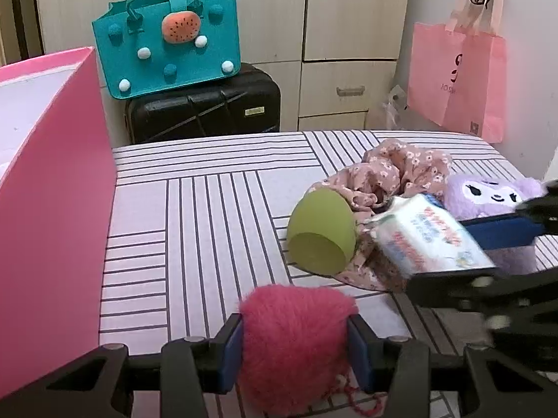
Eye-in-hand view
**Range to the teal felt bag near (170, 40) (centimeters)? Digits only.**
61.3

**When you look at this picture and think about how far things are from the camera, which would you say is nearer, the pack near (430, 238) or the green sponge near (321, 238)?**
pack

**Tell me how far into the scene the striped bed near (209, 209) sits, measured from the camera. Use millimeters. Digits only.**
246

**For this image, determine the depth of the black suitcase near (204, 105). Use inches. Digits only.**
28.4

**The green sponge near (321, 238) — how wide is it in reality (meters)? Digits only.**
0.039

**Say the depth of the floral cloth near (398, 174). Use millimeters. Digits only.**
231

